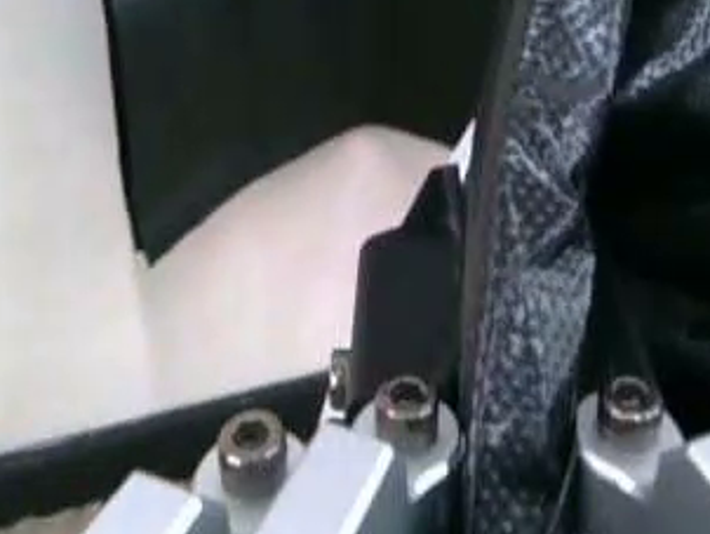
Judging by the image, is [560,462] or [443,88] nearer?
[560,462]

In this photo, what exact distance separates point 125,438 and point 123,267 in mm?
110

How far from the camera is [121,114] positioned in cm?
35.7

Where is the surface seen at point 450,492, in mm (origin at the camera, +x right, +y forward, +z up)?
(12, 93, -20)

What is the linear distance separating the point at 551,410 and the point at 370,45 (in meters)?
0.380

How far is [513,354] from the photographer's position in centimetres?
9.3

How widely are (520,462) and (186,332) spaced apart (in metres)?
0.456

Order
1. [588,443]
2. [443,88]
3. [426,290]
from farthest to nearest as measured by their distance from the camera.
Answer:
1. [443,88]
2. [426,290]
3. [588,443]

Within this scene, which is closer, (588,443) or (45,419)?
(588,443)

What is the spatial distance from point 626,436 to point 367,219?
44.7 cm

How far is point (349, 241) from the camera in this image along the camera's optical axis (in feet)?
1.766

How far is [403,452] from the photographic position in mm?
94

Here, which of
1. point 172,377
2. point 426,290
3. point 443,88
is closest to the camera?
point 426,290

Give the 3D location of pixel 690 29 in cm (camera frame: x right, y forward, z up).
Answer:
(5.2, 11.3, 2.8)

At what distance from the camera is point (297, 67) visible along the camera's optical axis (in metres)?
0.426

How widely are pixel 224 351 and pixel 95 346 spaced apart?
0.087 m

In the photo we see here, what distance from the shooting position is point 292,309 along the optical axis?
551mm

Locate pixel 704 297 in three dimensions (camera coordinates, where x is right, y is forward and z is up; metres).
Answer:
(0.062, 0.131, -0.004)

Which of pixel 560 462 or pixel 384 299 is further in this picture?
pixel 384 299

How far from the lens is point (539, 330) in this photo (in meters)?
0.094

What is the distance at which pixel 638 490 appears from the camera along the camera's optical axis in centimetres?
8.5

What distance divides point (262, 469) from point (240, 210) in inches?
16.07

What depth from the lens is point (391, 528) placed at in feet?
0.279
